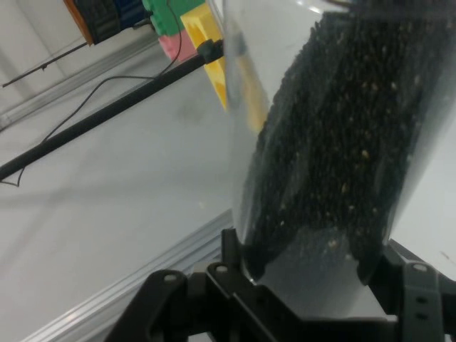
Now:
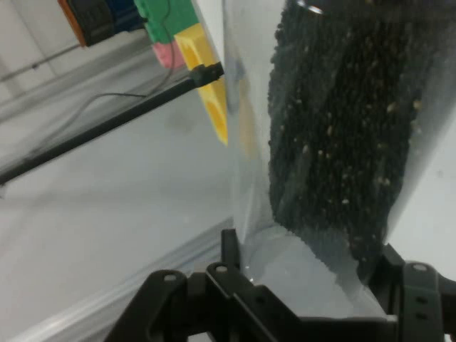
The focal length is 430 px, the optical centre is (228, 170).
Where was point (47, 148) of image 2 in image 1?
[58, 130]
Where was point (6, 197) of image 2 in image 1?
[21, 193]
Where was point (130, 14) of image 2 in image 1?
[135, 9]
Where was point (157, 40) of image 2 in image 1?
[163, 33]
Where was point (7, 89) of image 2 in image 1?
[17, 91]
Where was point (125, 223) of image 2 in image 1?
[139, 211]
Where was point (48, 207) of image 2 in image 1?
[62, 201]
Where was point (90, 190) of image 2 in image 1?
[103, 182]
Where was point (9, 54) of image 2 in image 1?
[17, 56]
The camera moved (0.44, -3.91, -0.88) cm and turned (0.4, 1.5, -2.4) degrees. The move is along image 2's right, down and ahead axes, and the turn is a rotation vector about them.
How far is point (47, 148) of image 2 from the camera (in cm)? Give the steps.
Same point in image 1: (58, 130)
Lens distortion: small
With the camera's turn undone = (58, 130) rotated by (-0.4, -1.5, 2.4) degrees = (47, 125)
Disparity in y = 125 − 148 = -23 px
Pixels from centre = 125 − 170 = -45 px
Depth = (focal length × move down − pixels from centre × move ahead) ÷ disparity = (430 × (-3.91) − (-45) × (-0.88)) ÷ (-23) = (-1681.3 − 39.6) ÷ (-23) = -1720.9 ÷ (-23) = 74.8 cm
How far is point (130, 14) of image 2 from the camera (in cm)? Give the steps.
Same point in image 1: (135, 9)
Lens distortion: small
With the camera's turn undone = (135, 9) rotated by (-0.4, -1.5, 2.4) degrees = (130, 7)
Disparity in y = 7 − 14 = -7 px, too small to triangulate
Depth by eye ≈ 266.7 cm
